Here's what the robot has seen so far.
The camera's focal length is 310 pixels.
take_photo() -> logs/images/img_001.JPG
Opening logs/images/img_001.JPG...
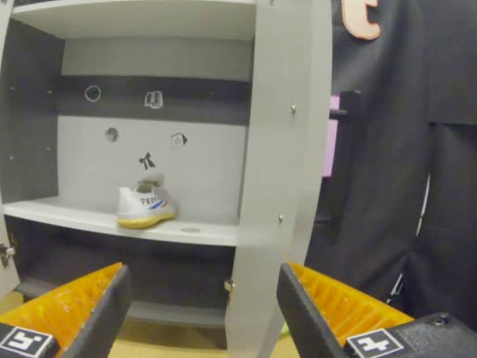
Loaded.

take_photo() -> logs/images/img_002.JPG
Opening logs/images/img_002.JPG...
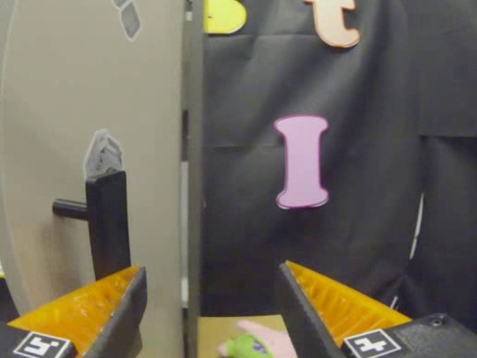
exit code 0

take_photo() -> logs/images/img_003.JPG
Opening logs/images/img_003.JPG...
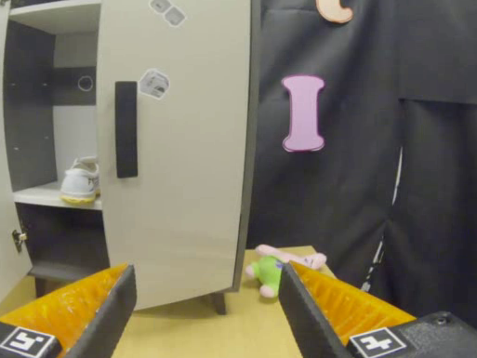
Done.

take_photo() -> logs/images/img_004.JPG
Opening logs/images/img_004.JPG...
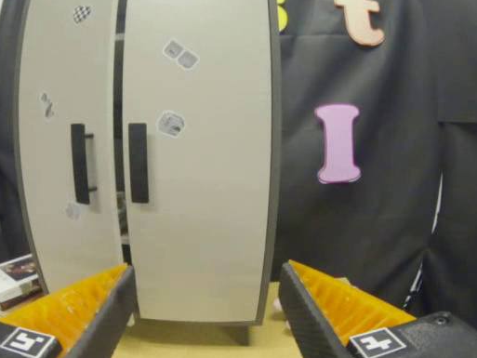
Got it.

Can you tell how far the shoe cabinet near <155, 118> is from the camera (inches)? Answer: 17.4 inches
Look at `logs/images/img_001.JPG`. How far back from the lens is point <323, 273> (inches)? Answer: 43.7 inches
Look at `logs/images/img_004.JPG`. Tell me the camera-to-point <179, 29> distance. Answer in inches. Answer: 16.3 inches
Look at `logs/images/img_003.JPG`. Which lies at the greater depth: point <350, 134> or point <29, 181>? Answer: point <350, 134>
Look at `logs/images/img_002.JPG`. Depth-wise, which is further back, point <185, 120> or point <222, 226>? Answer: point <222, 226>
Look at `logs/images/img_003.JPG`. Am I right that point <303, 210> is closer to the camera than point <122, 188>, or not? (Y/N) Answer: N
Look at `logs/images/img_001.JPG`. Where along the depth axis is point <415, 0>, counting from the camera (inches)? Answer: 34.1 inches
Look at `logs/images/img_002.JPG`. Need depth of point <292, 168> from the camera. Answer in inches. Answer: 35.8 inches
